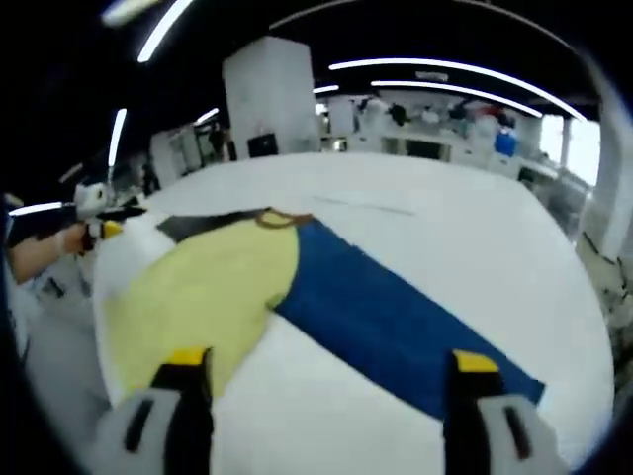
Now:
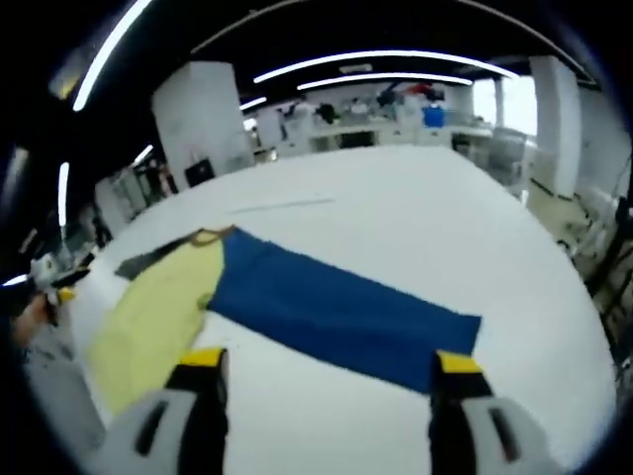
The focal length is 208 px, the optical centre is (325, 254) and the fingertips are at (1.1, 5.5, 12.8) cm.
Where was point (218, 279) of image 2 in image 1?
[292, 277]
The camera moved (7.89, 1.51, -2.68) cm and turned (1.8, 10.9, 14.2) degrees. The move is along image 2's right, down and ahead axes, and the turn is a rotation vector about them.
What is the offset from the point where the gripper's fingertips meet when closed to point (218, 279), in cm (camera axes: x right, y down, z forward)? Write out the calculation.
In image 1: (292, 277)
Lens distortion: too large to triangulate
Depth: about 28.3 cm
Right of the camera: about -16.3 cm
Down from the camera: about 3.7 cm
Offset = (right, down, depth) - fingertips = (-16.3, 3.7, 28.3) - (1.1, 5.5, 12.8) = (-17.4, -1.8, 15.5) cm
Would closing now pinch that exact spot? no
